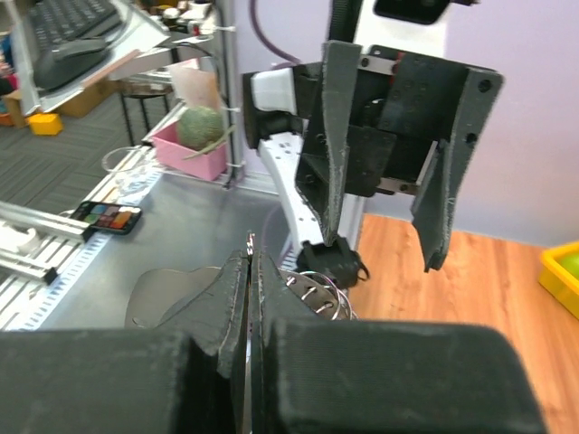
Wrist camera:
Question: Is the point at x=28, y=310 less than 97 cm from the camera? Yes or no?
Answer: Yes.

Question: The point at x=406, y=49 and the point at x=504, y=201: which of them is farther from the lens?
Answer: The point at x=504, y=201.

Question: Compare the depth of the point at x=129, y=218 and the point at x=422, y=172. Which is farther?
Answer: The point at x=129, y=218.

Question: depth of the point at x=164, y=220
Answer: Roughly 78.7 cm.

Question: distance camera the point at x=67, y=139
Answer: Roughly 247.6 cm.

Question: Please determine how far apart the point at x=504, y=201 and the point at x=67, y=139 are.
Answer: Roughly 259.9 cm.

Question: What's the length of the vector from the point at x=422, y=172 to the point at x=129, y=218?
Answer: Roughly 63.3 cm.

